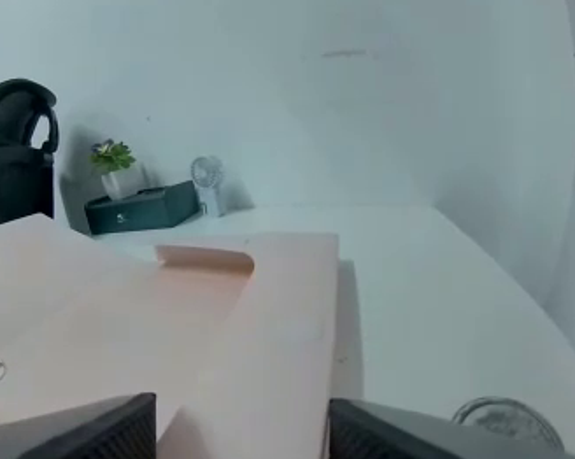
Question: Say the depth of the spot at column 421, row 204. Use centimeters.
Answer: 52.6 cm

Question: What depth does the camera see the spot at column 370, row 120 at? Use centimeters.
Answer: 50.3 cm

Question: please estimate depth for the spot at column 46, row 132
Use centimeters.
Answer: 55.5 cm

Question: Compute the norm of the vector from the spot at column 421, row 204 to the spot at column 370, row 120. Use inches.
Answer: 7.6 in

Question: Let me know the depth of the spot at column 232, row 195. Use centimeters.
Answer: 60.6 cm

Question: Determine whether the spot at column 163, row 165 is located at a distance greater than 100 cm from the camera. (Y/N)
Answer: N

